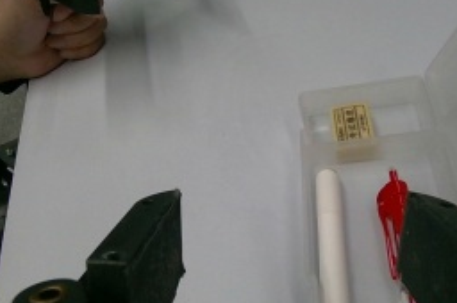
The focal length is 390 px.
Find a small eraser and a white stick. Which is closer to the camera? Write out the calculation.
Small eraser: at (352, 122), depth ~ 22.5 cm
White stick: at (334, 270), depth ~ 18.1 cm
Depths: 18.1 < 22.5
Closer: white stick
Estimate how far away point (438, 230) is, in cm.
8.3
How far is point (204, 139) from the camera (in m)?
0.263
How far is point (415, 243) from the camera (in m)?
0.094
